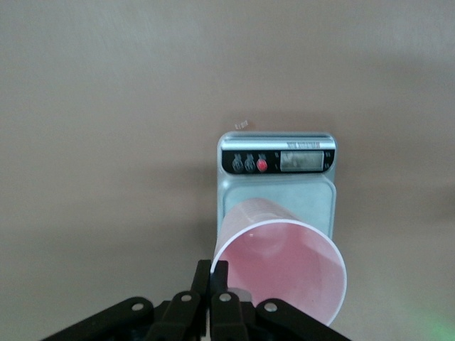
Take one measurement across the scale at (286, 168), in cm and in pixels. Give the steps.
Actual size ≈ 14.0 cm
Edge pixels: (217, 183), (334, 185)
Size in pixels = √((334 − 217)² + (185 − 183)²) = 117 px
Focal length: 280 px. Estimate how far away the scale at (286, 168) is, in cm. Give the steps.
Distance from the camera = focal length × actual size ÷ size in pixels = 280 × 14.0 ÷ 117 = 33.5 cm
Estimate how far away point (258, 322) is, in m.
0.11
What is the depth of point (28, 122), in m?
0.30
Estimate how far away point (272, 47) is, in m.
0.31
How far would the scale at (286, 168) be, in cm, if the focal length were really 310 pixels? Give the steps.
Distance from the camera = focal length × actual size ÷ size in pixels = 310 × 14.0 ÷ 117 = 37.1 cm
